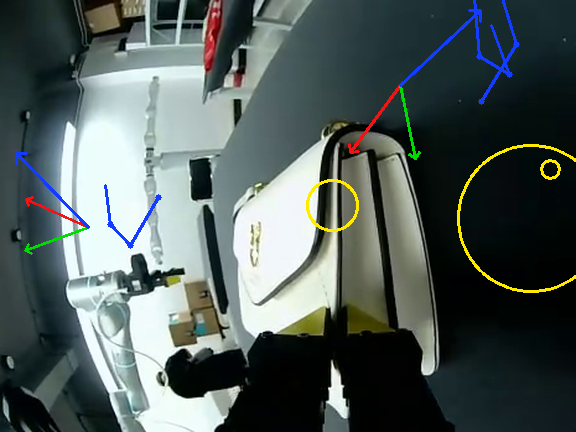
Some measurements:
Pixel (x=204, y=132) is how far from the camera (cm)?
323.3 centimeters.
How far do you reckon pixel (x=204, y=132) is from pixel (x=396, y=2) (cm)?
347.6 centimeters.
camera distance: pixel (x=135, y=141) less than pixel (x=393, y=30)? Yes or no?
No.
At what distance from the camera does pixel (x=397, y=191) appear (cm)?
12.1 centimeters.
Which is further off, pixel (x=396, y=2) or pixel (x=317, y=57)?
Pixel (x=317, y=57).
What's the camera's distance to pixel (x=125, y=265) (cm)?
262.2 centimeters.
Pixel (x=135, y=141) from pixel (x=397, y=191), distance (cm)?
342.3 centimeters.
